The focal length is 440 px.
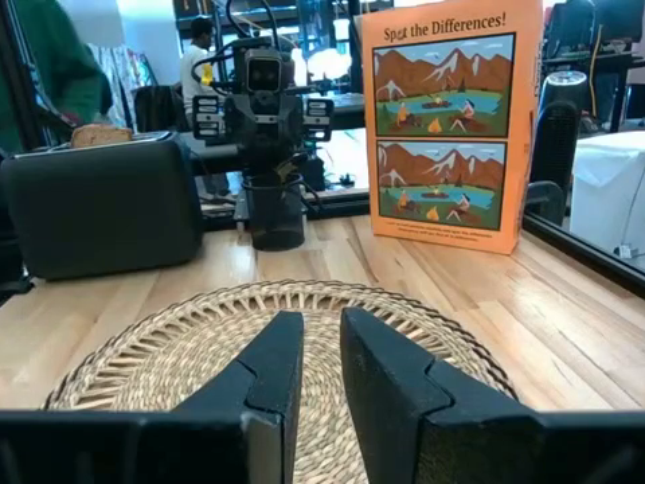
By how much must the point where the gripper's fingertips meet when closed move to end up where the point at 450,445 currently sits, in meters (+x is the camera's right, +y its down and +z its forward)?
(0.015, 0.006, -0.055)

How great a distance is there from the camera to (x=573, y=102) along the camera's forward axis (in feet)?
5.207

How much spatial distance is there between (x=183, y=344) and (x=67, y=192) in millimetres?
285

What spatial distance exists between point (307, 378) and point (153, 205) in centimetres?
33.7

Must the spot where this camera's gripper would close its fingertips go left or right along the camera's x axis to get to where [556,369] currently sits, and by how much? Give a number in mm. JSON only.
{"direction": "right", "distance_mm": 185}

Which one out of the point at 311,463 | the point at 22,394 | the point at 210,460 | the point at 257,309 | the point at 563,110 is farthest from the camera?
the point at 563,110

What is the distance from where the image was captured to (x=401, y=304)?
45.6 centimetres

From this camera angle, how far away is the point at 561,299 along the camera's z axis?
464mm

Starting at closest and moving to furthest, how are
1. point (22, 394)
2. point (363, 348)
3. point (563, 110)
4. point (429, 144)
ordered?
point (363, 348) < point (22, 394) < point (429, 144) < point (563, 110)

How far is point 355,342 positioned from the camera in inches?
3.56

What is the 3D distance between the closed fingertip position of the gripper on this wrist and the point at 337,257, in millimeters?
489

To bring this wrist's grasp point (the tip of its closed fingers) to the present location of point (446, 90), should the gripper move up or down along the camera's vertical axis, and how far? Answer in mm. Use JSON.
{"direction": "up", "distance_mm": 202}

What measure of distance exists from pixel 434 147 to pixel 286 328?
527mm

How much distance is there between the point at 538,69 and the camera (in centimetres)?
49.5

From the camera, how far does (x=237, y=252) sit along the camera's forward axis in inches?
25.57

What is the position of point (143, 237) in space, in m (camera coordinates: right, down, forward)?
(-0.246, -0.007, 0.576)

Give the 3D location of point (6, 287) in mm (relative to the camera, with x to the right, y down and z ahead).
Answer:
(-442, 63, 566)

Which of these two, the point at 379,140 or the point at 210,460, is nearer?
the point at 210,460

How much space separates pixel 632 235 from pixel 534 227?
2.749m

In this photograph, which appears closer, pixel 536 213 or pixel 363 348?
pixel 363 348

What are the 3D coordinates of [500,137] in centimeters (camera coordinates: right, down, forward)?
(20.8, -12.3, 53.2)

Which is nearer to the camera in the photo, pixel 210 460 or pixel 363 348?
pixel 210 460

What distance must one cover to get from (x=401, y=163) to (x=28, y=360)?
1.648 ft

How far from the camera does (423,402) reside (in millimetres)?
63

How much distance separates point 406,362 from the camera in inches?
2.97

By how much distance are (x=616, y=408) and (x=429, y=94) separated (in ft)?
1.268

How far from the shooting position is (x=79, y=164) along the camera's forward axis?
0.527m
